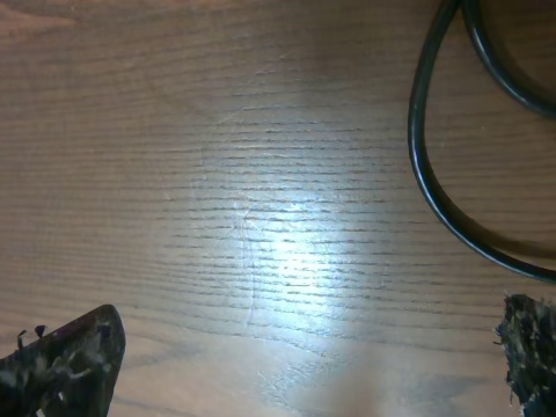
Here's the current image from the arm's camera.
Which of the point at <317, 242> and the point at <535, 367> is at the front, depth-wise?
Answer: The point at <535, 367>
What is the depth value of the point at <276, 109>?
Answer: ~161 millimeters
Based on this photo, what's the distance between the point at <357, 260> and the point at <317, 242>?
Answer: ~21 millimeters
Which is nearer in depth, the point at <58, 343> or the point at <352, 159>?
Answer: The point at <58, 343>
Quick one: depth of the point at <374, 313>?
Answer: ~189 millimeters
